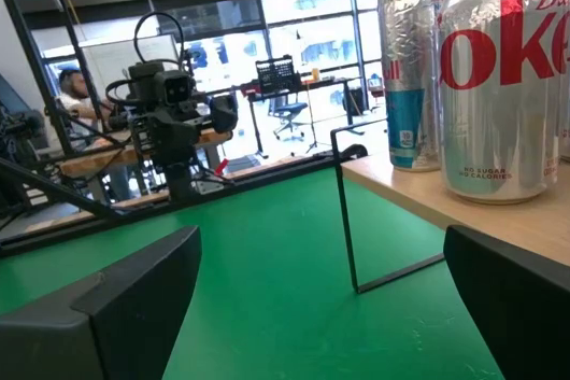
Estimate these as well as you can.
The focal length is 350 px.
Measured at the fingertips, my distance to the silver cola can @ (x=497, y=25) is 0.14 m.
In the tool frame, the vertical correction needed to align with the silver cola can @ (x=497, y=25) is 0.07 m up.
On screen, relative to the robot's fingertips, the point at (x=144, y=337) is lower.
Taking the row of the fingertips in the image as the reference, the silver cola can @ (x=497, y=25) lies above it.
